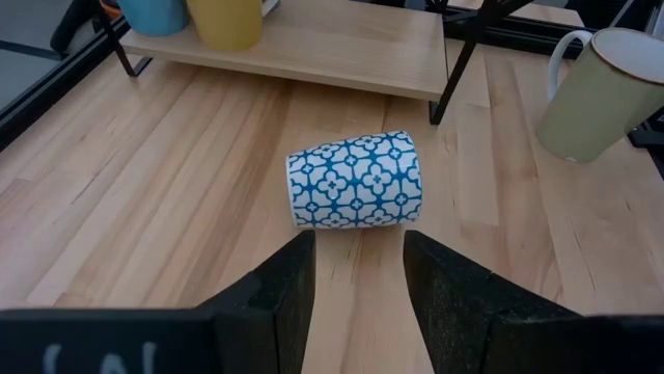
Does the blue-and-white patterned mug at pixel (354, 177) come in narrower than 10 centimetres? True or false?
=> true
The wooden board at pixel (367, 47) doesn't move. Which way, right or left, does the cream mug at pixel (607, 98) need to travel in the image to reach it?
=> left
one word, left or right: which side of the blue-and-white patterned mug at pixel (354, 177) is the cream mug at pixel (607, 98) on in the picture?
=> right
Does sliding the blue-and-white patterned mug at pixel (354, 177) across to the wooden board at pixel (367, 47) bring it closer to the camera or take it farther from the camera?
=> farther
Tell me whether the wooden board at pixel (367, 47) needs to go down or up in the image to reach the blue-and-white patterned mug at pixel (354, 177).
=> down
